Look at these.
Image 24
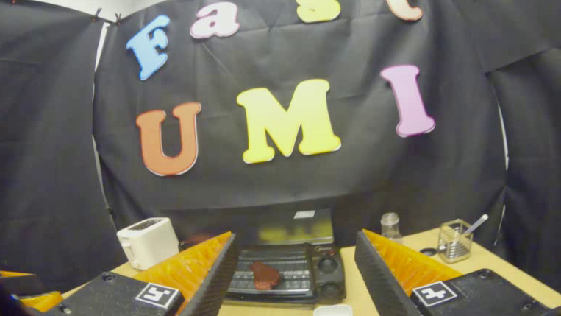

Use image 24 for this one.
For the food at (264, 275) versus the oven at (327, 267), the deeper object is the food.
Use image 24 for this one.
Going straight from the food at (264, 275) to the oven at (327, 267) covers 192 mm.
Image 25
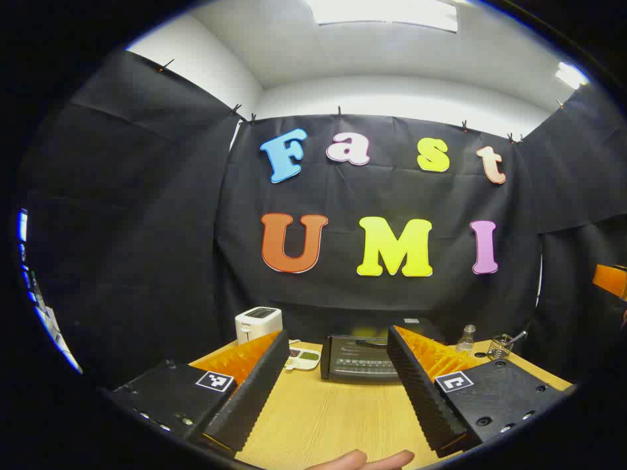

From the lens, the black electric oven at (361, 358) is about 461 mm away.
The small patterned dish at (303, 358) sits 585 mm from the camera.
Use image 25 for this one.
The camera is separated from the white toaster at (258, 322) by 615 mm.
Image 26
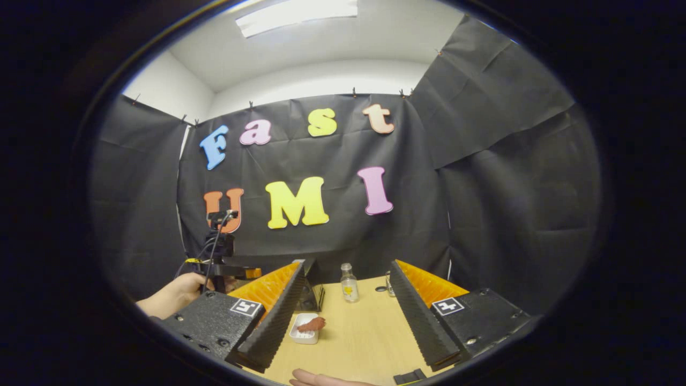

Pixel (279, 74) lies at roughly 1226 mm from the camera.
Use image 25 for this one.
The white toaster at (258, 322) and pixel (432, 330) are 531 mm apart.
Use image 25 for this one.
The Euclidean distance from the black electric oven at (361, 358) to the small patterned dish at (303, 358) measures 221 mm.
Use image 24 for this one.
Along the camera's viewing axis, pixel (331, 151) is 825 mm out.
